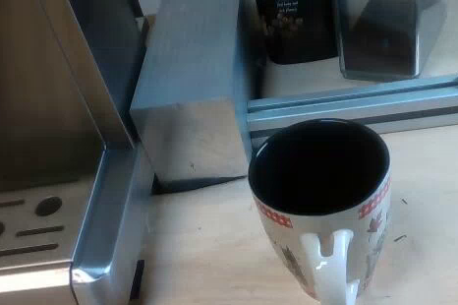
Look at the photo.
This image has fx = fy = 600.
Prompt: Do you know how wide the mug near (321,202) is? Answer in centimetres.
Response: Best guess: 7.4 cm.

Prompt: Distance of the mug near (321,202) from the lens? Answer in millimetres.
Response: It's about 403 mm away.

